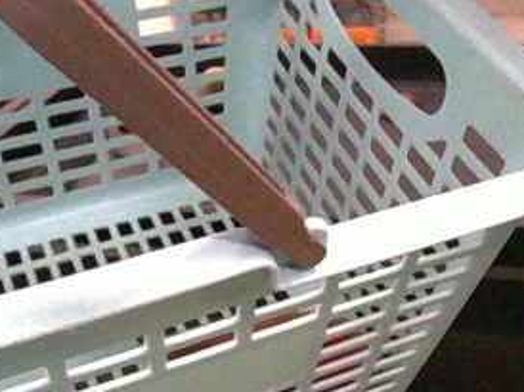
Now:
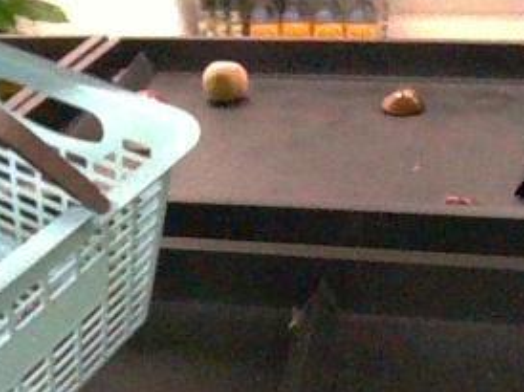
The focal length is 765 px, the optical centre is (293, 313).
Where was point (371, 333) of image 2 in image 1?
hidden
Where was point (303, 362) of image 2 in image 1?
hidden
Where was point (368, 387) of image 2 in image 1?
out of view
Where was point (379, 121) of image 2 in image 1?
hidden
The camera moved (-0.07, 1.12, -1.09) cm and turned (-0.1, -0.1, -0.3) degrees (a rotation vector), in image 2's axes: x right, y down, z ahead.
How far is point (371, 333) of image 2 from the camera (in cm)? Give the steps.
In image 1: hidden, so can't triangulate
Estimated depth ≈ 80.4 cm
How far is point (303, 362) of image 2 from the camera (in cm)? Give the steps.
In image 1: hidden, so can't triangulate
Estimated depth ≈ 70.1 cm
